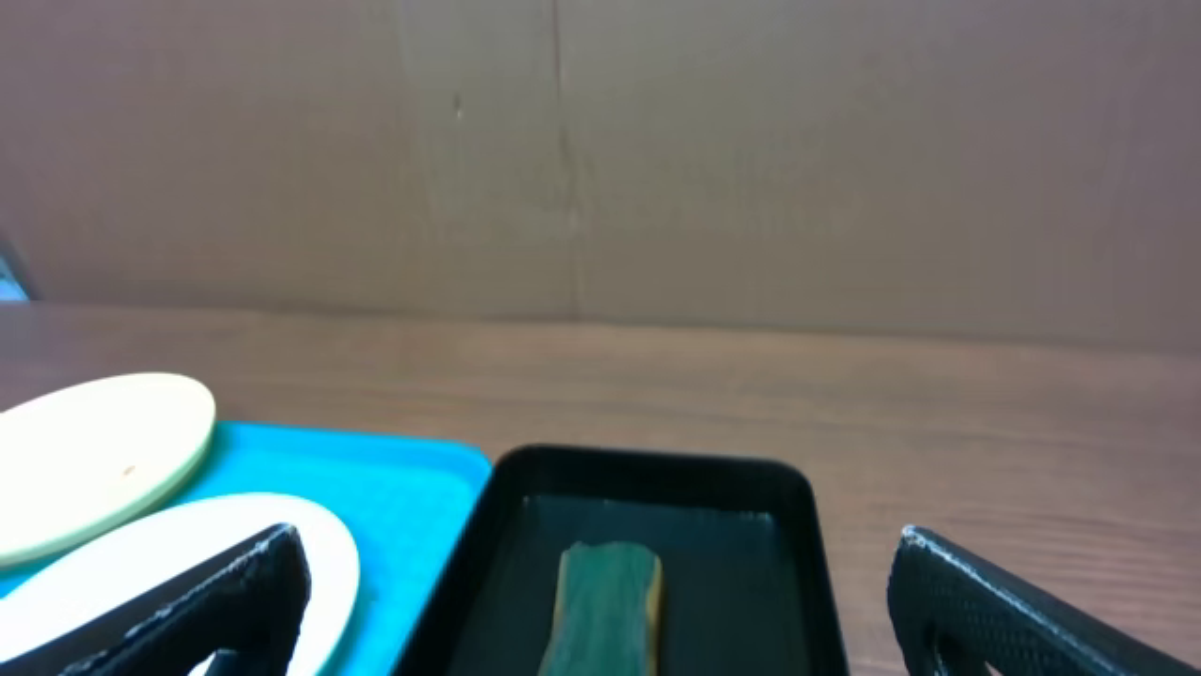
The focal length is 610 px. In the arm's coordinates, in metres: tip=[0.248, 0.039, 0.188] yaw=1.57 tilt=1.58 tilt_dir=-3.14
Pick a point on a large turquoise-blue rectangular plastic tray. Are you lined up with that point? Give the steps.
Large turquoise-blue rectangular plastic tray: pixel (398, 485)
Going straight down, the gripper lands: below the image
Error right in the image ≈ -0.145 m
Error up in the image ≈ 0.268 m
Image right, in the arm's axes = (cos(yaw), sin(yaw)) = (cos(1.57), sin(1.57)) = (0.001, 1.000)
Image up, in the arm's axes = (-sin(yaw), cos(yaw)) = (-1.000, 0.001)
Move = error right · image right + error up · image up = -0.145 · (0.001, 1.000) + 0.268 · (-1.000, 0.001) = (-0.268, -0.145) m
Goal = tip + move = (0.248, 0.039) + (-0.268, -0.145) = (-0.020, -0.106) m
Distance to move = √((-0.268)² + (-0.145)²) = 0.305 m
Lined up (within 0.02 m)? 0.305 ≥ 0.02, so no
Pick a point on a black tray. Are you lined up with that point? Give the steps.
Black tray: pixel (719, 509)
Going straight down, the gripper lands: below the image
Error right in the image ≈ 0.069 m
Error up in the image ≈ 0.228 m
Image right, in the arm's axes = (cos(yaw), sin(yaw)) = (cos(1.57), sin(1.57)) = (0.001, 1.000)
Image up, in the arm's axes = (-sin(yaw), cos(yaw)) = (-1.000, 0.001)
Move = error right · image right + error up · image up = 0.069 · (0.001, 1.000) + 0.228 · (-1.000, 0.001) = (-0.228, 0.069) m
Goal = tip + move = (0.248, 0.039) + (-0.228, 0.069) = (0.020, 0.108) m
Distance to move = √((-0.228)² + 0.069²) = 0.238 m
Lined up (within 0.02 m)? 0.238 ≥ 0.02, so no
